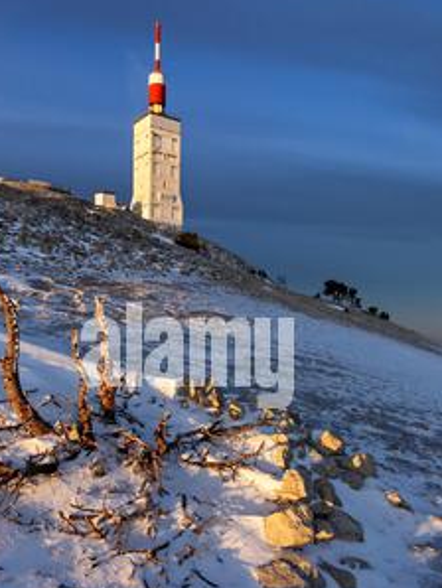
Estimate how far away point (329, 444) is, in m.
5.301
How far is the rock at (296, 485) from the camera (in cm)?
412.1
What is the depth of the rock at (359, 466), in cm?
514.5
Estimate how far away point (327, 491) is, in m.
4.363
